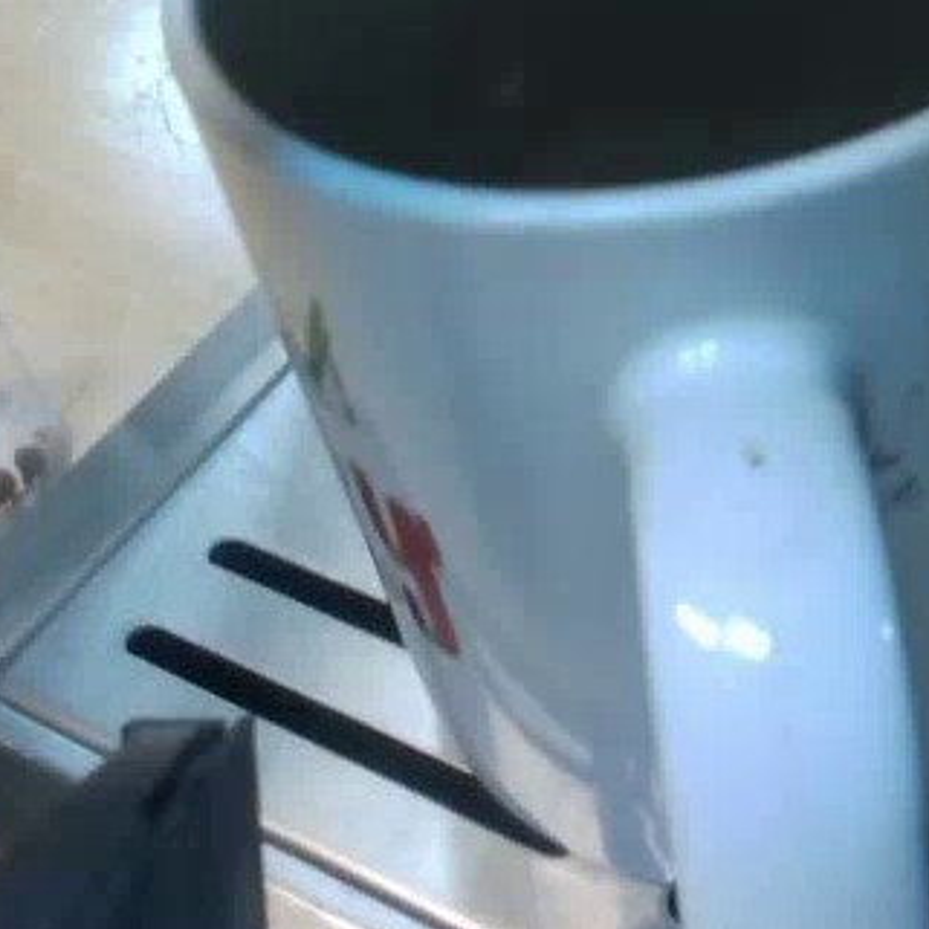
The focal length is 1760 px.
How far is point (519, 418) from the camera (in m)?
0.132
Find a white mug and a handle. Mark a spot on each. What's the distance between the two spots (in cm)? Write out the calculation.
White mug: at (716, 429), depth ≈ 11.7 cm
Handle: at (785, 739), depth ≈ 10.7 cm
Offset in the image plane ≈ 1.9 cm
Depth offset = 11.7 - 10.7 = 1.0 cm
Straight-line distance = √(offset in the image plane² + depth offset²) = √(1.9² + 1.0²) = 2.1 cm
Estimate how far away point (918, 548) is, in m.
0.147
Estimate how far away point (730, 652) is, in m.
0.108
